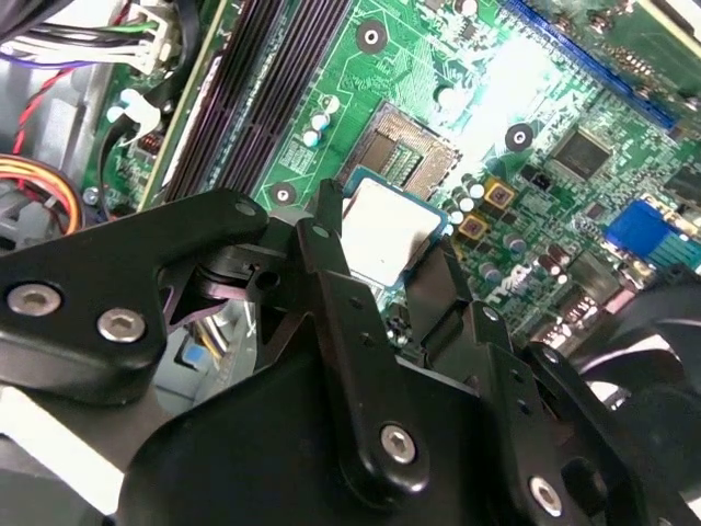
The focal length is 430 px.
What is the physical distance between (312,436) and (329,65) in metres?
0.146

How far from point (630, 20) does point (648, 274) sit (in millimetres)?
133

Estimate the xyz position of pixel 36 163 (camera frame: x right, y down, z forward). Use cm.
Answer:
(-11.5, -3.5, 15.7)

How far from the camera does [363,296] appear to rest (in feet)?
0.297

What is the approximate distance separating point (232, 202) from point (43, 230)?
6.27 inches

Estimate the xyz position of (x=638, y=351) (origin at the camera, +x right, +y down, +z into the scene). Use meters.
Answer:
(0.110, 0.035, 0.164)

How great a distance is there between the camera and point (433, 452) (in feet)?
0.238

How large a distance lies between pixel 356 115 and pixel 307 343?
121 mm

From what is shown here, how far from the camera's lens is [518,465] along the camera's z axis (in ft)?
0.229

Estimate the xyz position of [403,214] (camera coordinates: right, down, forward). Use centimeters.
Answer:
(1.8, -1.6, 14.6)

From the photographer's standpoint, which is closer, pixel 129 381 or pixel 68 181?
pixel 129 381

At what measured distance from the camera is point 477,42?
0.166 m

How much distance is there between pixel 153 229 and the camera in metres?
0.086

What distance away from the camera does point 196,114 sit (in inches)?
6.35

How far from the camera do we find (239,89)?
6.65 inches

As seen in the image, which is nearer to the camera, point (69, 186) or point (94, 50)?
point (94, 50)

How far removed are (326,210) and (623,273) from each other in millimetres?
170

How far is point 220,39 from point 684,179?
0.200 metres

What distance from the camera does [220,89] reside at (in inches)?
6.57

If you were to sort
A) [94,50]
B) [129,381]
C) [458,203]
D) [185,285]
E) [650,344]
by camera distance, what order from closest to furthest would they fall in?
1. [129,381]
2. [185,285]
3. [94,50]
4. [650,344]
5. [458,203]

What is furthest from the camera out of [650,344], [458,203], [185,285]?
[458,203]

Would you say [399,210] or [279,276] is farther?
[399,210]

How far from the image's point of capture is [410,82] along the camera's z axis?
0.568 ft
